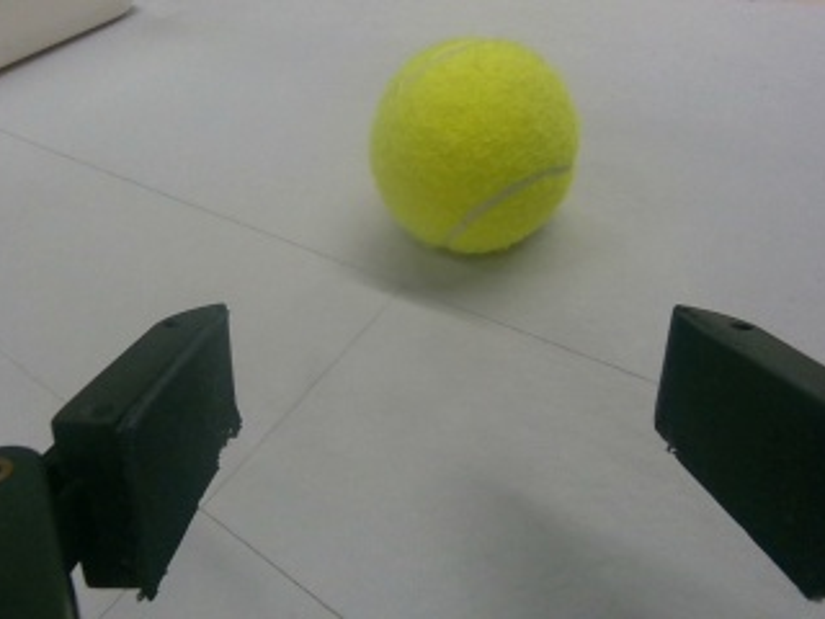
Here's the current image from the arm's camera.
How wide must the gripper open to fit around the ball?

about 6.3 centimeters

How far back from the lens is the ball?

about 15.4 centimeters

